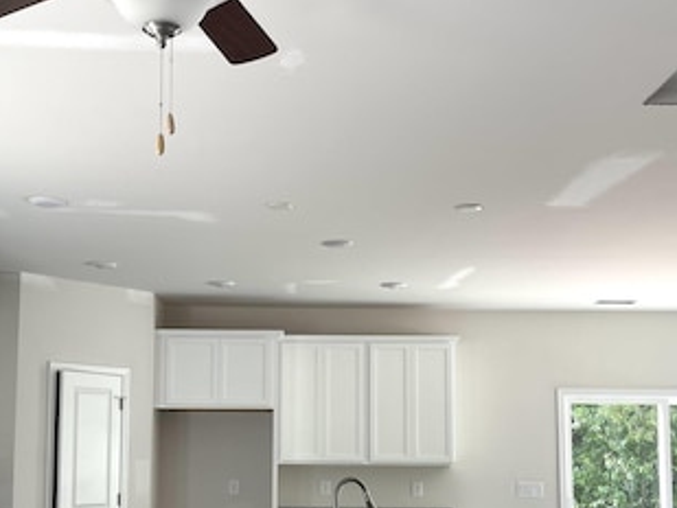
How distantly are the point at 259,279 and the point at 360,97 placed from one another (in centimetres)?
393

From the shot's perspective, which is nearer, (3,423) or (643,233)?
(643,233)

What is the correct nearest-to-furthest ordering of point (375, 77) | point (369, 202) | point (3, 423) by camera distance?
1. point (375, 77)
2. point (369, 202)
3. point (3, 423)

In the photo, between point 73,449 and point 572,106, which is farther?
point 73,449

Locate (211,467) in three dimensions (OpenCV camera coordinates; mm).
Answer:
(-1069, 1795, 8553)

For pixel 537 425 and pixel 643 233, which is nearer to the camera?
pixel 643 233

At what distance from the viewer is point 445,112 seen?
4.07 m

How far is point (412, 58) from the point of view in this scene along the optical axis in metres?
3.54

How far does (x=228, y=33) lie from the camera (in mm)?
2584

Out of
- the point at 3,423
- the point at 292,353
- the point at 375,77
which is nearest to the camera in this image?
the point at 375,77

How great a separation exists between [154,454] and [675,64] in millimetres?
5810

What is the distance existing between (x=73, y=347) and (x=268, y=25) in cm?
495

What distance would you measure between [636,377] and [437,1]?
21.8 ft

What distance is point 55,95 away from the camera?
152 inches

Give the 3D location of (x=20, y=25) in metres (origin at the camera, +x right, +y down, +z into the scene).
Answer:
(-1.00, -0.71, 3.27)

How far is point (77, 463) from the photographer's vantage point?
747 centimetres

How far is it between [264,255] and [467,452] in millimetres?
3082

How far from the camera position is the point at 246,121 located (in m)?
4.16

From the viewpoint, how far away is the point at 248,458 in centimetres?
856

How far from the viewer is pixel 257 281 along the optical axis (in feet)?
25.6

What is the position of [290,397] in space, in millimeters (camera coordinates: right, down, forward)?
(-399, 1185, 8473)

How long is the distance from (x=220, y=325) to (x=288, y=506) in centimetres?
167

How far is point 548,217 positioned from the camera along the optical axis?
225 inches
